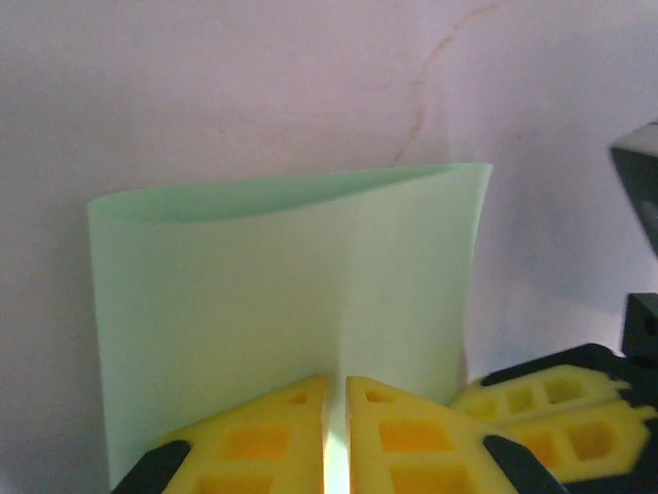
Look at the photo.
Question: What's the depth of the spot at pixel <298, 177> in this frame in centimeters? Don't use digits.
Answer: Eight centimetres.

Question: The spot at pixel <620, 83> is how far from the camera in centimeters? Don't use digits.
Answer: Fifteen centimetres.

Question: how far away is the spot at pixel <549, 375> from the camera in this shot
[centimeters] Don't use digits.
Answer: Twelve centimetres.

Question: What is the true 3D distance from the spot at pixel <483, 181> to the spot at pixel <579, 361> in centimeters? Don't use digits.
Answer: Six centimetres.

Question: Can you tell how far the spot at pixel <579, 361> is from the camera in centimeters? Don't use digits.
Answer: Twelve centimetres.

